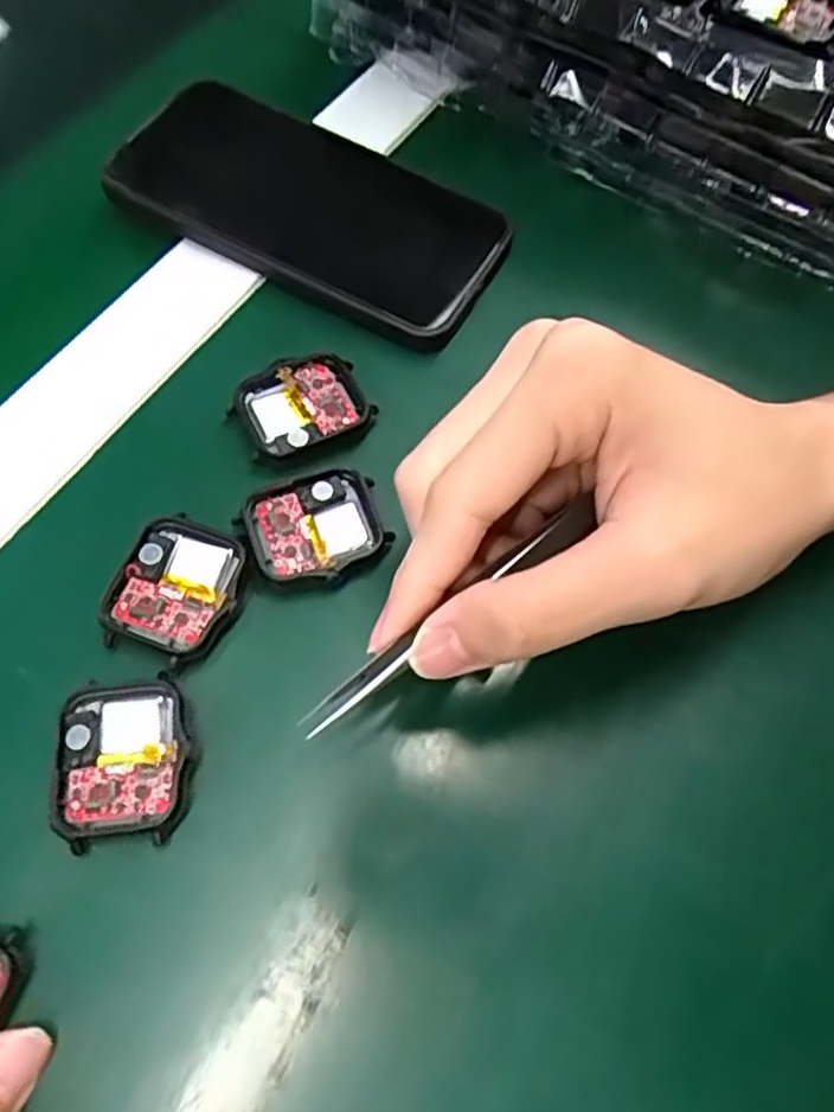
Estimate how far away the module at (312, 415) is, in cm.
27.7
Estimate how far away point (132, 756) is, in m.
0.218
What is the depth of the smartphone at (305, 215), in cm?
31.5
